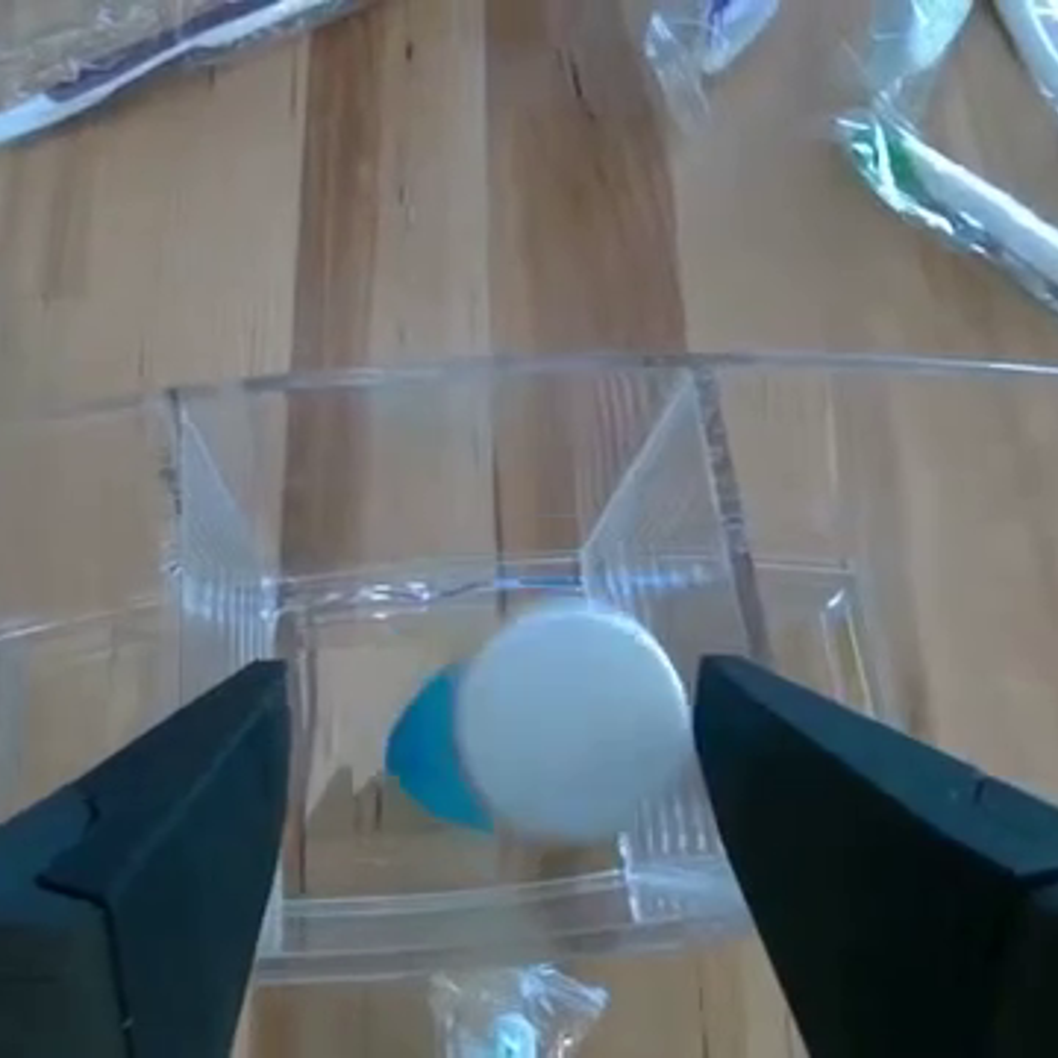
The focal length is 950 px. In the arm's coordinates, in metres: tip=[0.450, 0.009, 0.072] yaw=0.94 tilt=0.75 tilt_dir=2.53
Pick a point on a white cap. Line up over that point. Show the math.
White cap: pixel (571, 715)
Spot straight below the gripper: (511, 689)
Offset right in the image ≈ 0.003 m
Offset up in the image ≈ -0.008 m
Image right, in the arm's axes = (cos(yaw), sin(yaw)) = (cos(0.94), sin(0.94)) = (0.590, 0.808)
Image up, in the arm's axes = (-sin(yaw), cos(yaw)) = (-0.808, 0.590)
Move = offset right * image right + offset up * image up = 0.003 * (0.590, 0.808) + (-0.008) * (-0.808, 0.590) = (0.008, -0.002) m
Goal = tip + move = (0.450, 0.009) + (0.008, -0.002) = (0.458, 0.007) m
Distance to move = sqrt(0.008^2 + (-0.002)^2) = 0.008 m
Lined up already (within 0.02 m)? 0.008 < 0.02, so yes
